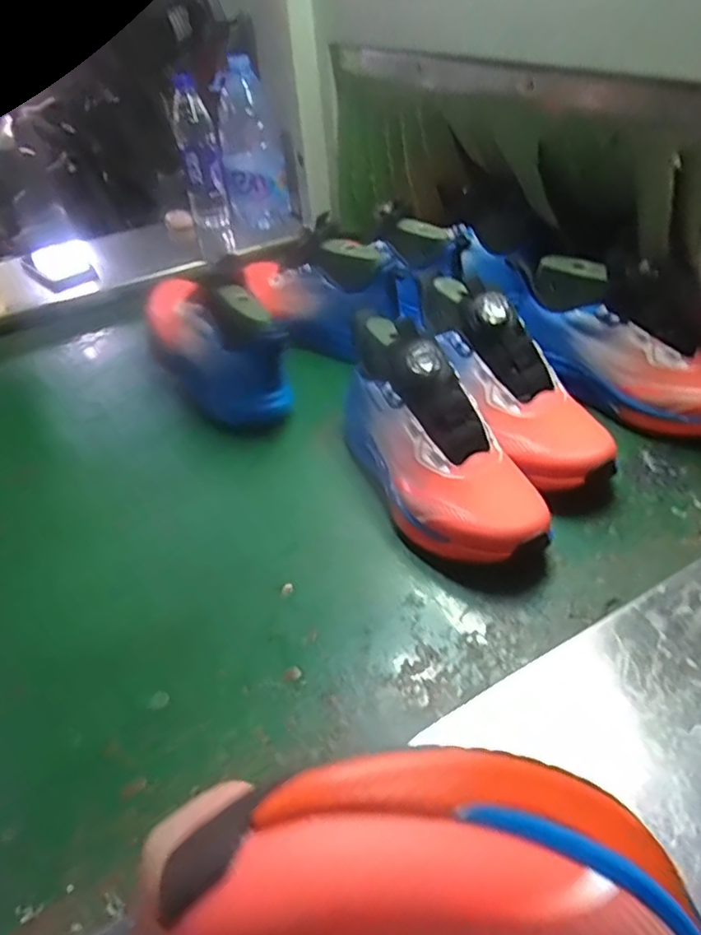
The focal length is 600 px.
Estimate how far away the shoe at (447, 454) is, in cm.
52.2
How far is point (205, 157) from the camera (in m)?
1.022
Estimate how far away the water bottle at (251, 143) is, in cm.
102.3
